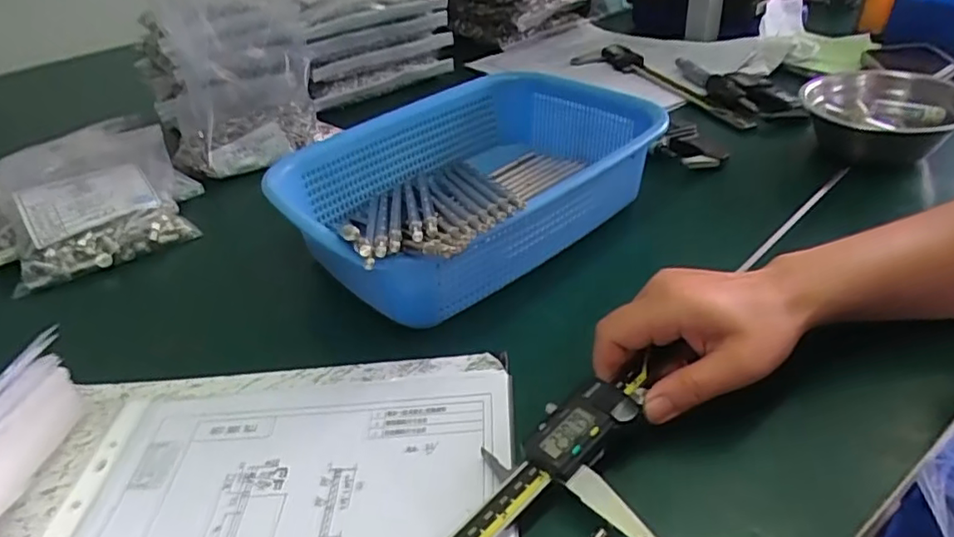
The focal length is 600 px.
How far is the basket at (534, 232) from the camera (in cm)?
48.3
